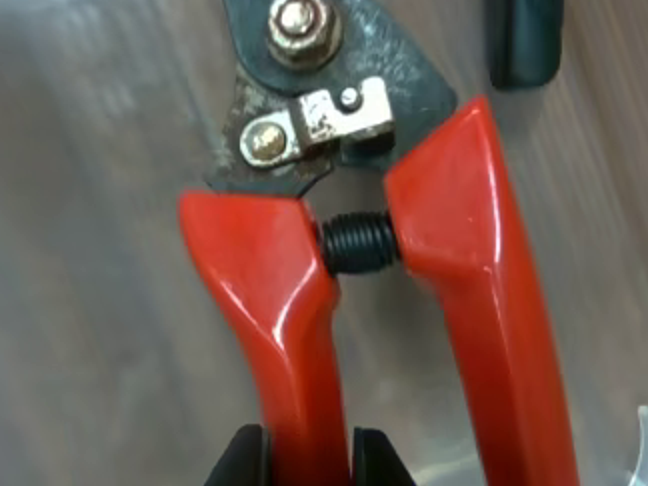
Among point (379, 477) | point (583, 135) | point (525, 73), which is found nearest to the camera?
point (379, 477)

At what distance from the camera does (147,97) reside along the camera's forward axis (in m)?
0.133

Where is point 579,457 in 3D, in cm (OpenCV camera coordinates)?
(5.8, 4.9, 15.0)

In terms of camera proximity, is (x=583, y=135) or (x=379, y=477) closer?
(x=379, y=477)

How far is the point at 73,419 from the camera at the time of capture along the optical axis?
5.63 inches

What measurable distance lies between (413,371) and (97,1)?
4.05 inches

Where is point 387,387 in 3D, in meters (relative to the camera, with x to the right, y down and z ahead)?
(0.014, 0.032, 0.146)

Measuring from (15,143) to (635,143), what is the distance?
0.131m

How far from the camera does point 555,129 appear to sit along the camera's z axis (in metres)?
0.138

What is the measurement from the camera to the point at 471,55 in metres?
0.135

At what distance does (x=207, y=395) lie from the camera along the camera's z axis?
0.472 feet

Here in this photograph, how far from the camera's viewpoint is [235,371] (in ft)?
0.470

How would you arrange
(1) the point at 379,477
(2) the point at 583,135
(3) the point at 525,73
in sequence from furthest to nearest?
(2) the point at 583,135, (3) the point at 525,73, (1) the point at 379,477

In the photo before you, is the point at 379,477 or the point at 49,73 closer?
the point at 379,477

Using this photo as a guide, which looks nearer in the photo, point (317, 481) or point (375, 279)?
point (317, 481)

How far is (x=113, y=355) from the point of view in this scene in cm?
14.1

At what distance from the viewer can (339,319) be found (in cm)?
14.1

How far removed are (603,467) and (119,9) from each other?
0.481 ft

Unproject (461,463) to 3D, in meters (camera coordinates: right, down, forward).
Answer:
(0.031, 0.050, 0.149)

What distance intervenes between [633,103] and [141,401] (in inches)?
4.90

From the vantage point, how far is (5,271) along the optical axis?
137 mm

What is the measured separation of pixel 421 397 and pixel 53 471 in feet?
0.275

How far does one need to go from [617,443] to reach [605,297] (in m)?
0.035
